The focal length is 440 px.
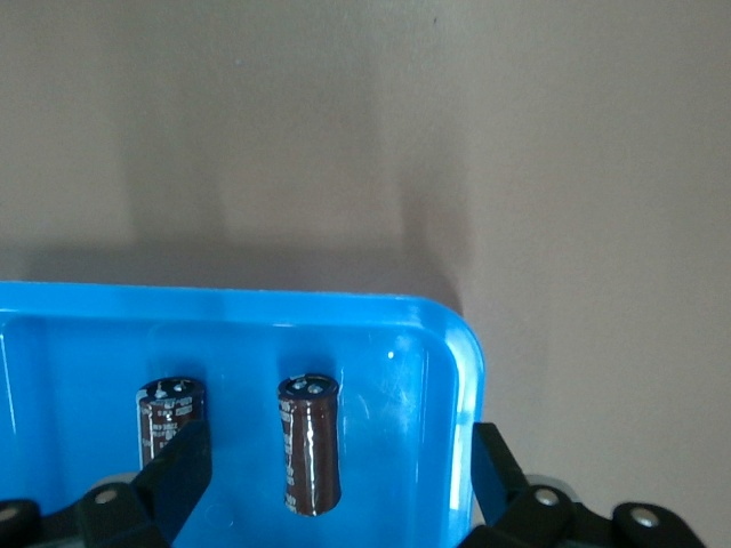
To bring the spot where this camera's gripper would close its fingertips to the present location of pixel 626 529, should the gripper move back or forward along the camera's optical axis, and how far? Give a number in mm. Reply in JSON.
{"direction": "back", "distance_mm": 72}

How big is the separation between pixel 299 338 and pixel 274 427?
2.06 inches

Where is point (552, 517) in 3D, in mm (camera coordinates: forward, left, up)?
(97, -40, -53)

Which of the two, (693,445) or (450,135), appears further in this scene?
(693,445)

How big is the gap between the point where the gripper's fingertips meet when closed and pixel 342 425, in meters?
0.072

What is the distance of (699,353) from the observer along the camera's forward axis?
0.227m

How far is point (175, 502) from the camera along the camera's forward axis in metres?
0.123

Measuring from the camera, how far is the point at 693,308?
0.222 meters

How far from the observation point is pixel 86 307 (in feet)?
0.626

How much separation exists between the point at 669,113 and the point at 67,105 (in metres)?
0.281

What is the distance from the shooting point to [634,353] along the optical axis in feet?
0.745

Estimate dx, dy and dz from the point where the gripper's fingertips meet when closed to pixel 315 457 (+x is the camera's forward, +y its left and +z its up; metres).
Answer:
(0.041, 0.014, -0.021)

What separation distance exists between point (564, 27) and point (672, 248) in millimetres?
117

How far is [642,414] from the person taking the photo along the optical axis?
0.234 meters

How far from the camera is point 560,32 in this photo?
19.7cm

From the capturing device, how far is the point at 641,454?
0.783ft

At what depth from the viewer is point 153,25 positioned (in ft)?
0.650

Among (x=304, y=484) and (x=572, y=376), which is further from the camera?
(x=572, y=376)

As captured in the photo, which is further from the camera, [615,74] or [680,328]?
[680,328]

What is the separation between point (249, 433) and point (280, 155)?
0.145 meters

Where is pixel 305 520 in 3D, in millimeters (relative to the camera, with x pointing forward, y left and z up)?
(247, 36, -135)

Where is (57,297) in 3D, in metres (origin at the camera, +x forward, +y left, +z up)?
(0.190, 0.135, -0.008)

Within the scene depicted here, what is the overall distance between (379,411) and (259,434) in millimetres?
66

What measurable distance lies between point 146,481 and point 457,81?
0.637 ft

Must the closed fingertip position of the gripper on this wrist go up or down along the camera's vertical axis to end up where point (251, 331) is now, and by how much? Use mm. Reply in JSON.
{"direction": "up", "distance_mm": 35}
